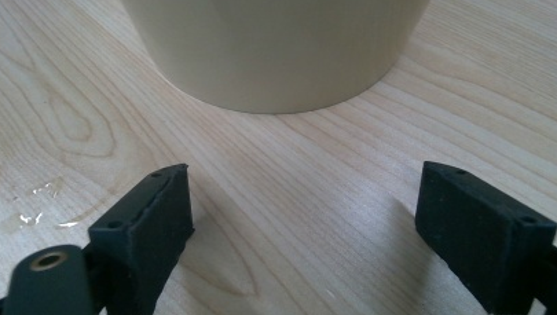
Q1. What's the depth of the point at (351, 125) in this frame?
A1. 0.123 metres

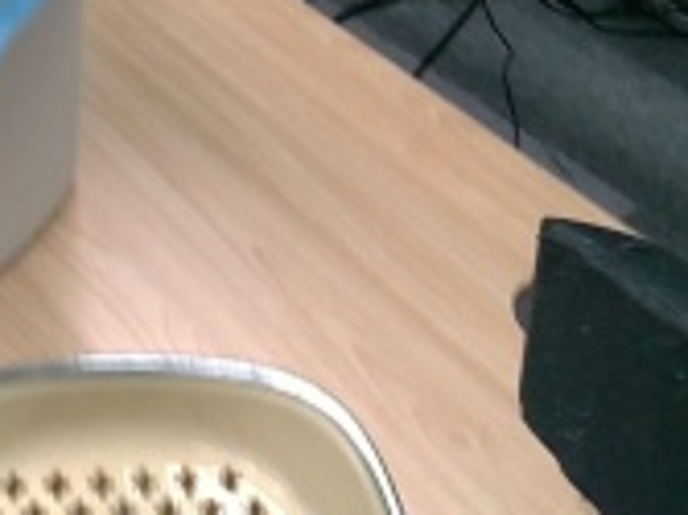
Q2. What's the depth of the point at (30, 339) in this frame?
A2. 0.394 metres

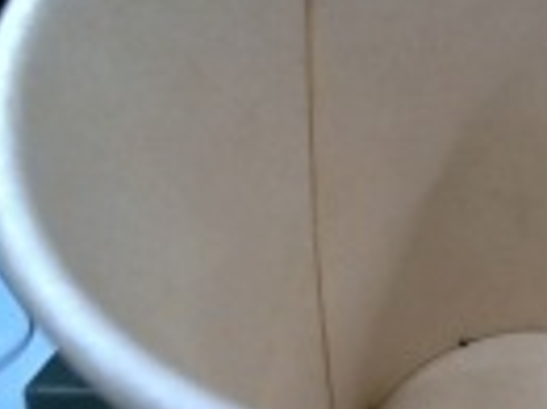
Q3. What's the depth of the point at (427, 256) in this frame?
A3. 0.134 metres

